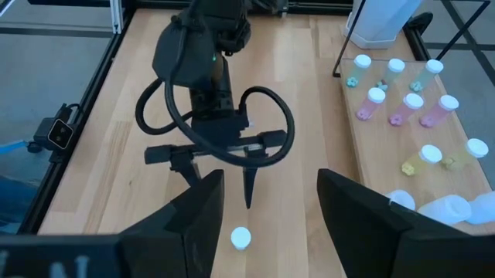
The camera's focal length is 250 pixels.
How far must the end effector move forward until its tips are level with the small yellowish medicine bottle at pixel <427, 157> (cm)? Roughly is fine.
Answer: 21 centimeters
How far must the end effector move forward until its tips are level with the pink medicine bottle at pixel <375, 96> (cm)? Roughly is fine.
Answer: 30 centimeters
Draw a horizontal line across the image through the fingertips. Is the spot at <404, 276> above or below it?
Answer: Below
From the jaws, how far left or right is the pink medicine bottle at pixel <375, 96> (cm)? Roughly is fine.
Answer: Right 19 centimeters
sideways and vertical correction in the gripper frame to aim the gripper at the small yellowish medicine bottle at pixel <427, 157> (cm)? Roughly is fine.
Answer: Right 24 centimeters and down 9 centimeters
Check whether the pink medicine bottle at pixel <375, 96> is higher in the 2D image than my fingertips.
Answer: Yes
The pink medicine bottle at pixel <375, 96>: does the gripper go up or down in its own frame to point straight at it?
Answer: Down
